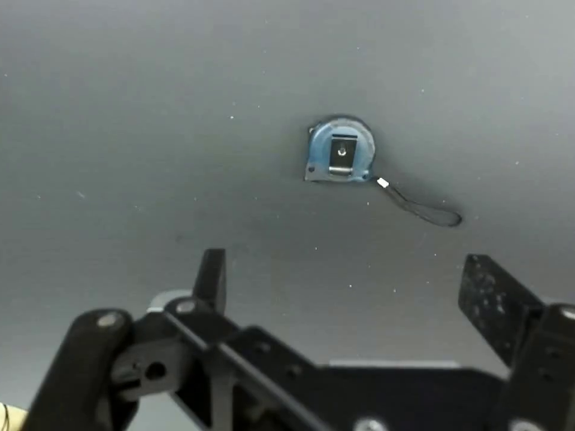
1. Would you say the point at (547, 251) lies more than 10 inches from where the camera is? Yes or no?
yes
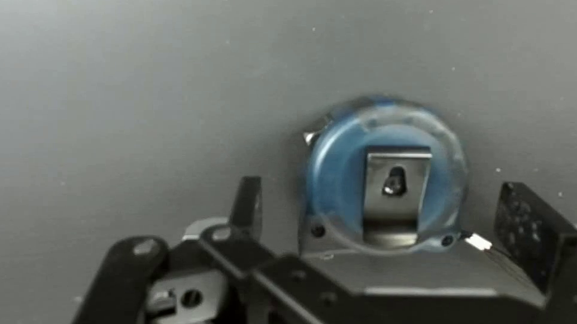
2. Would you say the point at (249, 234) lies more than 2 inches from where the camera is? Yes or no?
yes
